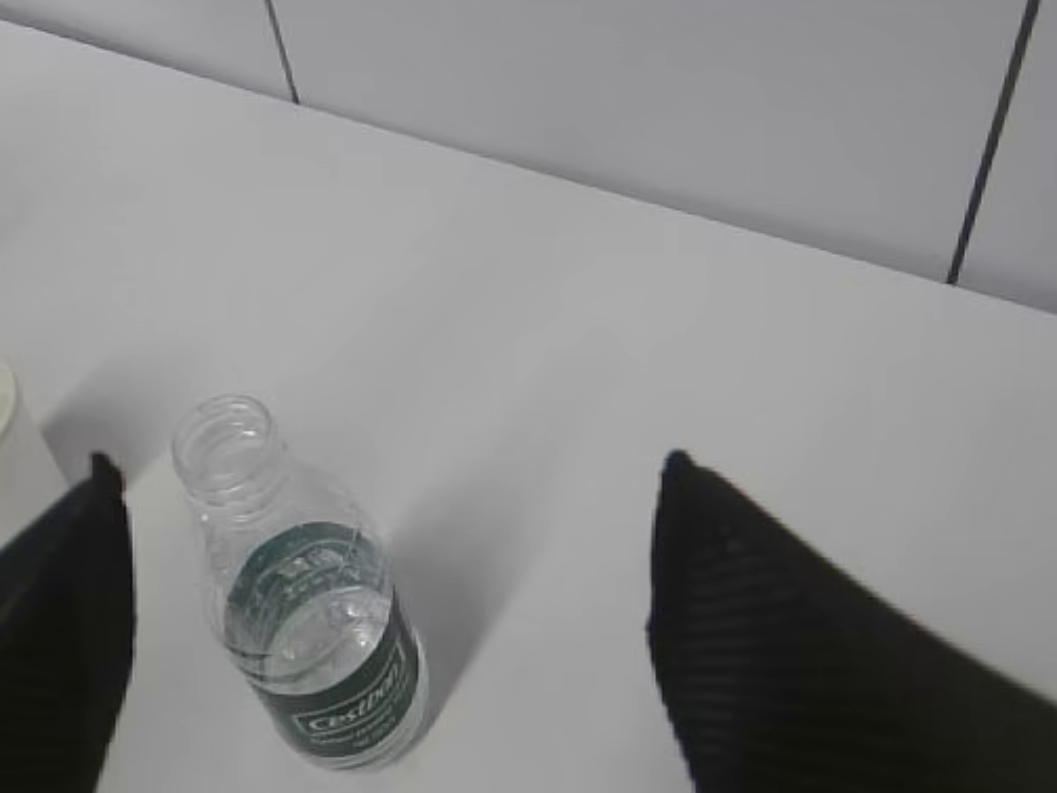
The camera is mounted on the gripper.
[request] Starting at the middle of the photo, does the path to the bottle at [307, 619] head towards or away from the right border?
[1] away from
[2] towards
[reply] 1
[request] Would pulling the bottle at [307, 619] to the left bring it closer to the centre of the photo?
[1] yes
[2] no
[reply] 2
